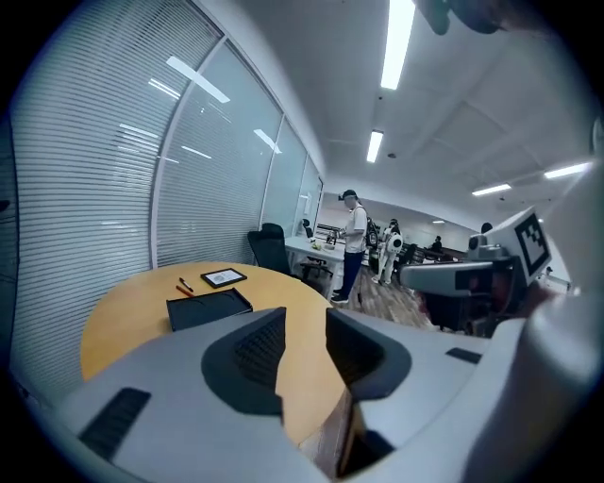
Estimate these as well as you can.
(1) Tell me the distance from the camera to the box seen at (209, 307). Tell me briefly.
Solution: It's 0.38 meters away.
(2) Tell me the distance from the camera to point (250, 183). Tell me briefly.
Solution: It's 1.25 meters away.
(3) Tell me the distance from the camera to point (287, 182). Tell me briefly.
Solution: It's 1.94 meters away.
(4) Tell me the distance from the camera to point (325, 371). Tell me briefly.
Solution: It's 0.31 meters away.
